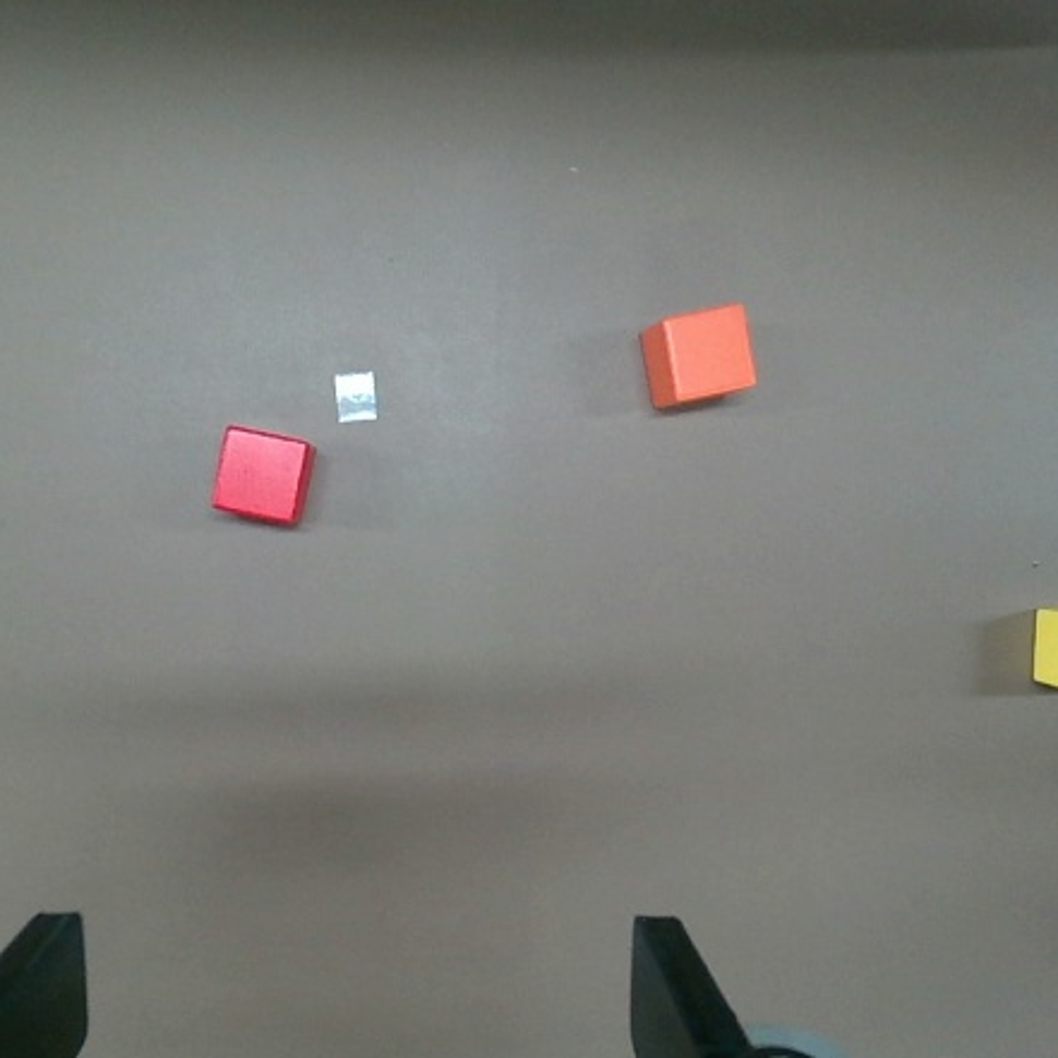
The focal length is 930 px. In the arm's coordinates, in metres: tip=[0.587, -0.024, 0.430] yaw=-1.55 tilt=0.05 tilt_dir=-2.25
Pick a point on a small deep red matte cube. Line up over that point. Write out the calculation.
Small deep red matte cube: pixel (265, 466)
Going straight down, the gripper lands at: (381, 603)
Gap right in the image ~ -0.064 m
Gap up in the image ~ 0.088 m
Image right, in the arm's axes = (cos(yaw), sin(yaw)) = (cos(-1.55), sin(-1.55)) = (0.021, -1.000)
Image up, in the arm's axes = (-sin(yaw), cos(yaw)) = (1.000, 0.021)
Move = gap right * image right + gap up * image up = -0.064 * (0.021, -1.000) + 0.088 * (1.000, 0.021) = (0.087, 0.066) m
Target = tip + move = (0.587, -0.024) + (0.087, 0.066) = (0.674, 0.042) m
Distance to move = sqrt(0.087**2 + 0.066**2) = 0.109 m
Lined up before moving (within 0.02 m)? 0.109 >= 0.02, so no
